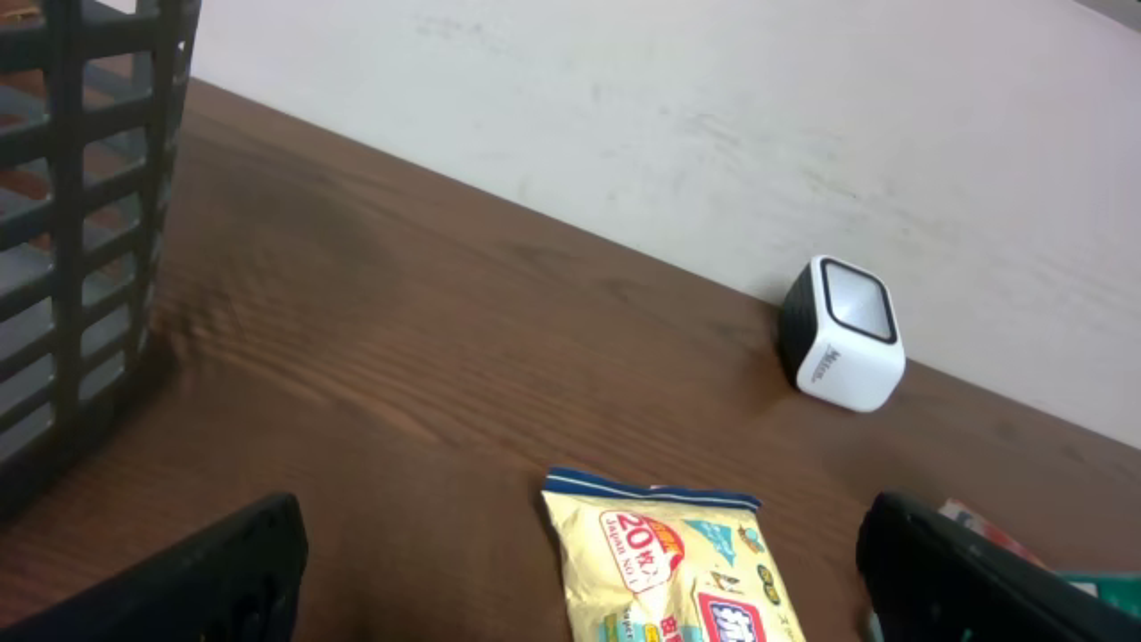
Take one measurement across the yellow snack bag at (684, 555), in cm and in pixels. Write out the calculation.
Actual size ≈ 10.2 cm
Edge pixels: (564, 555), (771, 555)
Size in pixels = 771 - 564 = 207 px
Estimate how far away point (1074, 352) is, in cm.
64.0
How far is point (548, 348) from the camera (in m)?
0.422
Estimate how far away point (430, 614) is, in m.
0.240
